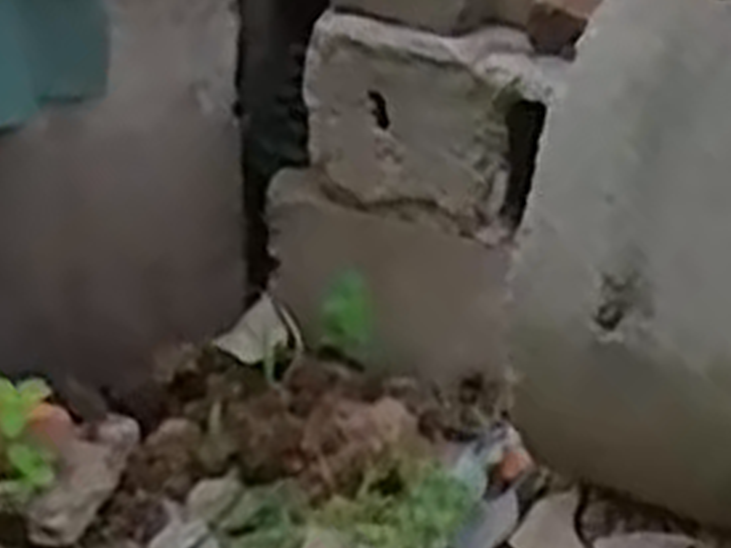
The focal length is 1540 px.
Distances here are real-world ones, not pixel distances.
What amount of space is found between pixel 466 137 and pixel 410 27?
0.385ft

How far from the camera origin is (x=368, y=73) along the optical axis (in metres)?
1.501

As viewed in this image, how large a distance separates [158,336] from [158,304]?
0.038 meters

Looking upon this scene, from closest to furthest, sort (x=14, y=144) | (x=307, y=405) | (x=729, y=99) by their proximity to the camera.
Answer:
(x=729, y=99) → (x=14, y=144) → (x=307, y=405)

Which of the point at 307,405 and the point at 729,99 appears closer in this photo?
the point at 729,99

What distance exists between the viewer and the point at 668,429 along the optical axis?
122.3 cm

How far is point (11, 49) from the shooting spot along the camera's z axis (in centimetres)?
126.0

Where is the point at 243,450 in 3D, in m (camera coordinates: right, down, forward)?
(-0.114, 0.166, 1.453)

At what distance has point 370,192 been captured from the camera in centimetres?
156.2

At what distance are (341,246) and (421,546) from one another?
0.359 meters

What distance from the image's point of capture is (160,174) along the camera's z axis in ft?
5.097

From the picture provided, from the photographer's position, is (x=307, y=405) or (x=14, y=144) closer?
(x=14, y=144)

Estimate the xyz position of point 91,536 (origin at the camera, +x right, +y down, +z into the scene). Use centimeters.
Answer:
(-24.6, 23.7, 140.5)

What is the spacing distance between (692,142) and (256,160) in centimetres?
64.2

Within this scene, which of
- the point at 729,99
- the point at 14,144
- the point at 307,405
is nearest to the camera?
the point at 729,99

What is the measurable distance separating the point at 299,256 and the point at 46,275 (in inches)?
10.75

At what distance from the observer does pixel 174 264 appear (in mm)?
1618

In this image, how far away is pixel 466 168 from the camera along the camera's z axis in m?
1.502

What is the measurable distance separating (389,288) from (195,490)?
1.051ft

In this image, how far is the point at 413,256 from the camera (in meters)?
1.585

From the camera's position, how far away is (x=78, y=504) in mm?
1393

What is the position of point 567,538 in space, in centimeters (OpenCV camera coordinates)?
(18.5, 24.2, 139.3)
